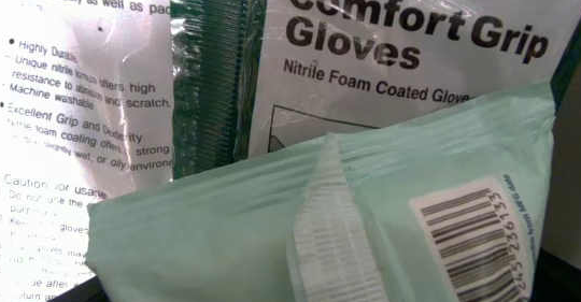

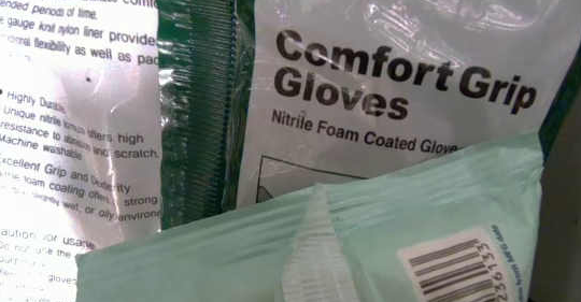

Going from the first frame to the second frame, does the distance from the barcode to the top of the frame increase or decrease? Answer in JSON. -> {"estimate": "increase"}
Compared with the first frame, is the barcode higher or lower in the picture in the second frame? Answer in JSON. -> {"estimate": "lower"}
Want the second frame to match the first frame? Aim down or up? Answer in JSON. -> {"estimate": "down"}
